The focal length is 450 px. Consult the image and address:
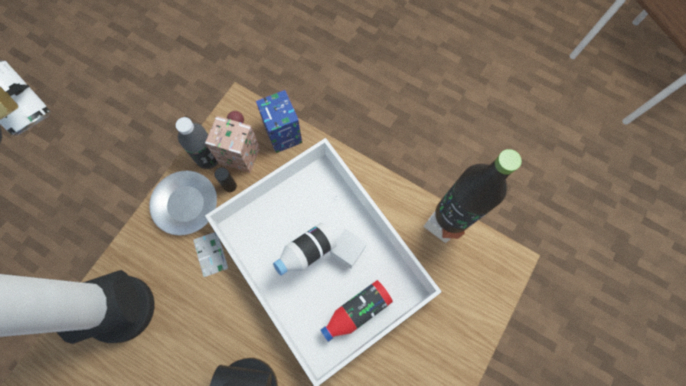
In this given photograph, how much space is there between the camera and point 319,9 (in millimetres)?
2155

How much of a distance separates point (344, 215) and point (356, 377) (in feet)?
1.106

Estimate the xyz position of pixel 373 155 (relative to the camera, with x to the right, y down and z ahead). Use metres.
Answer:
(0.129, -0.159, 1.943)

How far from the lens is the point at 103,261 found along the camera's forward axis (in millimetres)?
974

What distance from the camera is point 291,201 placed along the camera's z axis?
101.8 centimetres

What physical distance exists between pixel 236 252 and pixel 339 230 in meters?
0.227

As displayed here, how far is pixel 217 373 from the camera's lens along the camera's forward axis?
0.802 m

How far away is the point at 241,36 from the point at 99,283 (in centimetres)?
156.4

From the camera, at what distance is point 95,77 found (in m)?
2.028

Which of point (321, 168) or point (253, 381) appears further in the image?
point (321, 168)

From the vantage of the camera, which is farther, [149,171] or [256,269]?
[149,171]

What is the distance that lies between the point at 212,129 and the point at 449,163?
123.9cm

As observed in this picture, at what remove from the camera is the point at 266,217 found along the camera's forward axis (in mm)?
1006

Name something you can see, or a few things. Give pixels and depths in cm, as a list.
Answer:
- bottle [476,193]: 69.6 cm
- box [280,121]: 94.3 cm
- cylinder [225,179]: 94.5 cm
- plate [182,202]: 101.1 cm

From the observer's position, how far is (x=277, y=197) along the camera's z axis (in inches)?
40.14

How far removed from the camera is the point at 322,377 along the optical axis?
33.28 inches

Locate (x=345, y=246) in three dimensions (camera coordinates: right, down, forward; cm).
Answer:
(0.6, 11.1, 93.4)

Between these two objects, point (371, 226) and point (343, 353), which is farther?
point (371, 226)
